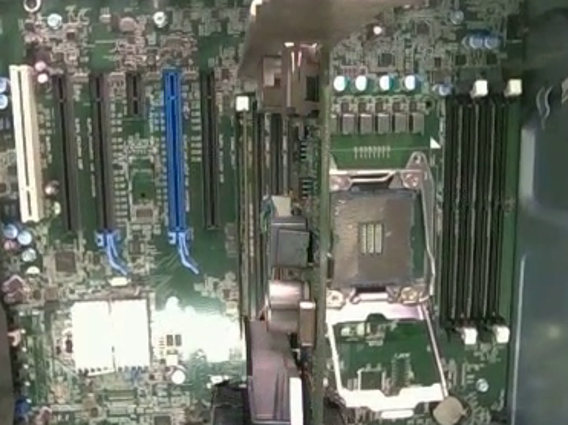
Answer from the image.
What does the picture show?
It shows a computer motherboard with expansion slots, a CPU socket and memory slots.
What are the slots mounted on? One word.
Motherboard
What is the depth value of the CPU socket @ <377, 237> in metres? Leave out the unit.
0.367
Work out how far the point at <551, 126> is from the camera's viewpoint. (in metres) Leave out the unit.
0.343
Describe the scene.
The inside of a computer is seen from above, with a green circuit board filling most of the view. Expansion slots, one of them blue and one white, are on the left, and a CPU socket with an open metal frame sits beside long black memory slots on the right. A board seen edge-on and other parts stand up in the middle, and a bright patch of glare is at the lower left.
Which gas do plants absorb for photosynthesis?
Carbon dioxide
